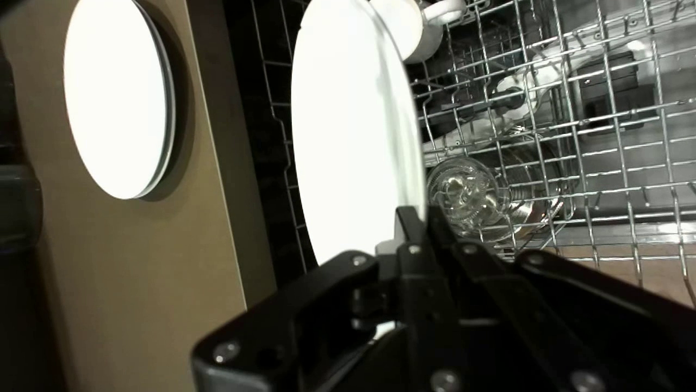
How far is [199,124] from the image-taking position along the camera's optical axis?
0.358m

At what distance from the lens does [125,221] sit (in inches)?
18.56

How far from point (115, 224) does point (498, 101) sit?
0.500 metres

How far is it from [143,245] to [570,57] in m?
0.552

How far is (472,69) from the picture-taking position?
539 millimetres

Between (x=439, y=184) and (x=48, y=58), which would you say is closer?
(x=439, y=184)

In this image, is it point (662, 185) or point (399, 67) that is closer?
point (399, 67)

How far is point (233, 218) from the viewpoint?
1.181 feet

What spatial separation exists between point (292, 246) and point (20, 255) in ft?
1.932

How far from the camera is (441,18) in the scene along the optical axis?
0.468m

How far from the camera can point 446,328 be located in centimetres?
8.5

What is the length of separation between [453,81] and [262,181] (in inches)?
12.19

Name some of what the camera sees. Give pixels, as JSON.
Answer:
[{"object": "tilted plate", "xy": [348, 125]}]

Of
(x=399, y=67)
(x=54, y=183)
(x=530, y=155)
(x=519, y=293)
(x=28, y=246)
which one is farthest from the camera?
(x=28, y=246)

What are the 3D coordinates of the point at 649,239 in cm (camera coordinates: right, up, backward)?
(34.6, -4.9, -46.2)

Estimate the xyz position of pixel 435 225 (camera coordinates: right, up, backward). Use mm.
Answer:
(32, -11, -152)

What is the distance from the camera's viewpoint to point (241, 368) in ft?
0.269

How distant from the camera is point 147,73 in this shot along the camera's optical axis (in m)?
0.349
